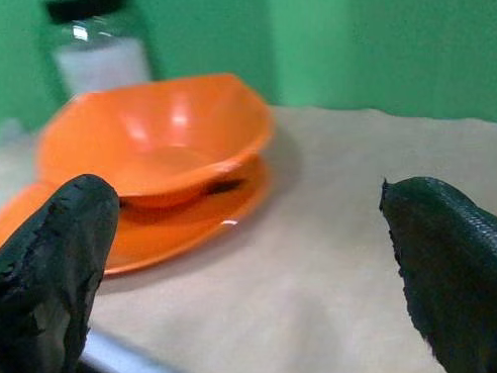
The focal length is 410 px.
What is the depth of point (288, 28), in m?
0.43
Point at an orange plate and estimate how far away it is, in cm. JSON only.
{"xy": [159, 140], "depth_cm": 39.6}
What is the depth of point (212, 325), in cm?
22.6
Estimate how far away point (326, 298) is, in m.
0.23
